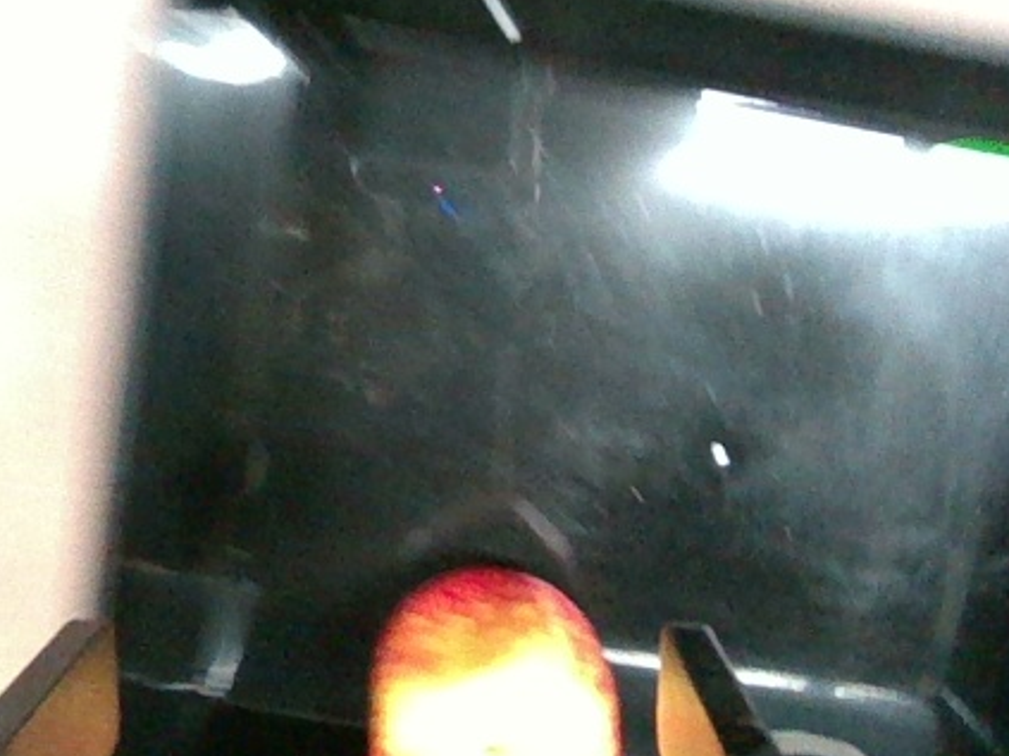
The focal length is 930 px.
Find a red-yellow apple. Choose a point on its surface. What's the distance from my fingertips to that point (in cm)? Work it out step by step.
Where the fingertips would meet: at (388, 674), depth ≈ 16.4 cm
Red-yellow apple: at (485, 719), depth ≈ 22.5 cm
Ahead = object depth - fingertip depth = 22.5 - 16.4 = 6.1 cm
Right of the fingertips ≈ 2.0 cm
Down from the fingertips ≈ 3.4 cm
Distance = √(ahead² + right² + down²) = √(6.1² + 2.0² + 3.4²) = 7.3 cm
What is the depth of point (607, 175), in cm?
26.3
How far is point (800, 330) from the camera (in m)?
0.27
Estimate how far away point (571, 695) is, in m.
0.23
